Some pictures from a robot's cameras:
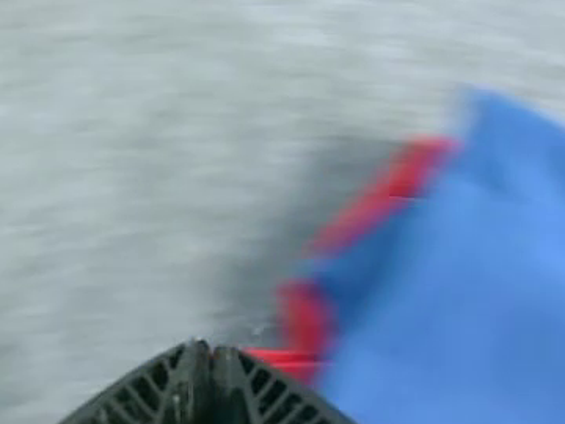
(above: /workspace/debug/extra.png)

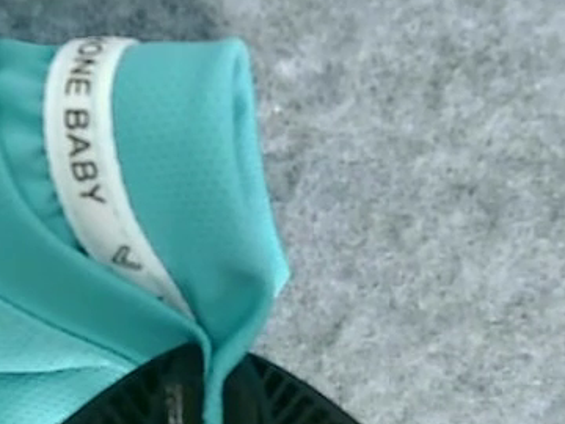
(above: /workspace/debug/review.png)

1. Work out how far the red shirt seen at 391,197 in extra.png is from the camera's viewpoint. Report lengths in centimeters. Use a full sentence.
The depth of the red shirt seen at 391,197 in extra.png is 24.2 cm.
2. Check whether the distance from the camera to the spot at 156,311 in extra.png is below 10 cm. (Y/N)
N
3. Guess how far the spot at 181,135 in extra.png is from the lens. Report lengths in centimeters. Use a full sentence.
From where the picture was taken, the spot at 181,135 in extra.png is about 25.1 cm away.
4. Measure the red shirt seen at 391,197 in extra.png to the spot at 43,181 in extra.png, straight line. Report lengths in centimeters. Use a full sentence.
As the crow flies, the red shirt seen at 391,197 in extra.png to the spot at 43,181 in extra.png is 11.8 cm.
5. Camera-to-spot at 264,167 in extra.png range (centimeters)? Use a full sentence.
The estimated depth of the spot at 264,167 in extra.png from the camera is 25.1 cm.
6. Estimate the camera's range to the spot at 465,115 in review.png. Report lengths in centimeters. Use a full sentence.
The distance from the camera to the spot at 465,115 in review.png comes out to 13.0 cm.
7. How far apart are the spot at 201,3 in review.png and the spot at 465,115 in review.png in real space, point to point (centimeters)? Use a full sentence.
The straight-line distance between the spot at 201,3 in review.png and the spot at 465,115 in review.png is 5.1 cm.
